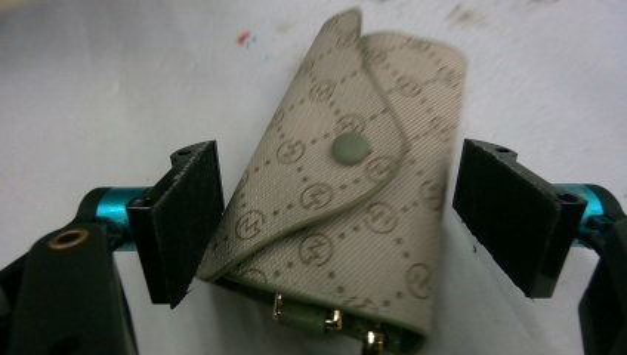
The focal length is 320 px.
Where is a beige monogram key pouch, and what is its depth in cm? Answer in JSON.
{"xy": [348, 200], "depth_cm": 7.9}
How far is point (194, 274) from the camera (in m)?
0.084
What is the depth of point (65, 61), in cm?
17.4
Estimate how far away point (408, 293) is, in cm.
7.6
